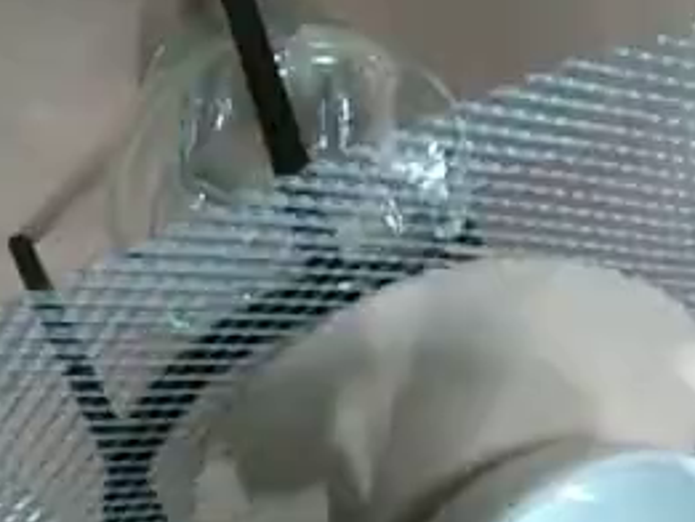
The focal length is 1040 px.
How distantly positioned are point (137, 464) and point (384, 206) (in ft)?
0.164

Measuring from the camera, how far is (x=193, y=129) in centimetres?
22.6

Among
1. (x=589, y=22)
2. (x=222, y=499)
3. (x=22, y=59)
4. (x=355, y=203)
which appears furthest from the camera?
(x=589, y=22)

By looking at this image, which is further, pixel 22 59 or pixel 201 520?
pixel 22 59

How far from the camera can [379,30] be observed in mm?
254

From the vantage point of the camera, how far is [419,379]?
0.144 meters

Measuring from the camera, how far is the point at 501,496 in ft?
0.452

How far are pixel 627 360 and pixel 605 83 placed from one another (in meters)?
0.049

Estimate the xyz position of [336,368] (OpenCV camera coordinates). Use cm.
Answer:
(-0.1, 1.5, 14.0)

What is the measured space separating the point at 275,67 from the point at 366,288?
0.153 ft

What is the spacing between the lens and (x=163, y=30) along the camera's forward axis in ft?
0.792

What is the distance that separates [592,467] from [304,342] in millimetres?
44

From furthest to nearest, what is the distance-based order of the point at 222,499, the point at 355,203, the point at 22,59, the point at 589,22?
the point at 589,22
the point at 22,59
the point at 222,499
the point at 355,203

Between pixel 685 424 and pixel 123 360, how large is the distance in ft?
0.298

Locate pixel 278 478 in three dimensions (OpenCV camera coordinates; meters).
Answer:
(-0.010, 0.031, 0.149)

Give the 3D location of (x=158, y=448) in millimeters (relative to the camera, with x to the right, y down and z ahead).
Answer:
(-25, 26, 142)

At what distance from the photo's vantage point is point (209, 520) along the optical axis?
0.498 feet

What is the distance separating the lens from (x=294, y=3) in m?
0.245

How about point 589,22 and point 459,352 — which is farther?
point 589,22

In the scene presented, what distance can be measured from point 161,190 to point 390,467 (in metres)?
0.115

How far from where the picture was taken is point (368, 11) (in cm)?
25.1

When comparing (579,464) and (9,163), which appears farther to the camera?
(9,163)

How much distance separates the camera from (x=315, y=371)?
0.459 feet
